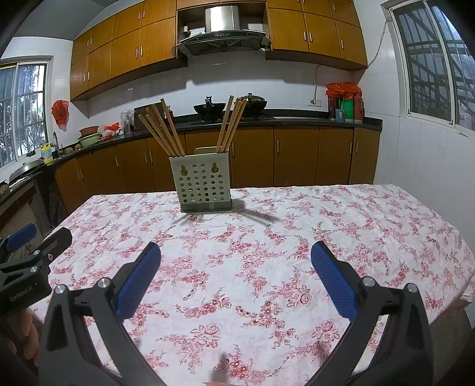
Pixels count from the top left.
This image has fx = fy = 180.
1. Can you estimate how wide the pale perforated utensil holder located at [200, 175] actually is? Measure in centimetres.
About 13.1 cm, judging by the image.
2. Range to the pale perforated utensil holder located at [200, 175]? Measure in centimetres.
Somewhere near 40.5 cm.
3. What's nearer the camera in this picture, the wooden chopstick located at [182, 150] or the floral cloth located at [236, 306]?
Pretty sure it's the floral cloth.
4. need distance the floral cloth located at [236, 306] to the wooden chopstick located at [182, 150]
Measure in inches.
About 12.5 in, straight-line.
